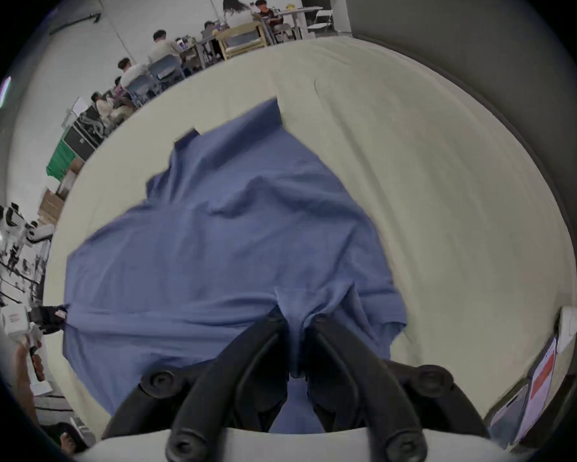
What's the distance from my viewpoint to pixel x=321, y=124? In centimeters, please. Format: JSON

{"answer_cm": 20.3}

What is the depth value of pixel x=363, y=85? In centimeters, please. Format: JSON

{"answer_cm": 23.9}

I want the depth gap: how far behind pixel x=231, y=244 is pixel x=316, y=88? In centimeters, please. Format: JSON

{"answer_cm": 5.2}

Looking from the camera, how much further away is pixel x=269, y=129 than pixel x=366, y=200? In centimeters, please. Format: JSON

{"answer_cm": 7.5}

distance from pixel x=269, y=129 to pixel x=366, y=200? In centimeters, please. Format: JSON

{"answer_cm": 16.4}

depth of pixel x=295, y=161
In centimeters, please. Format: JSON

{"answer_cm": 21.9}

Measure the straight-line distance from pixel x=363, y=85 to pixel x=231, y=244. In centimeters, please. Format: JSON

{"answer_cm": 33.7}

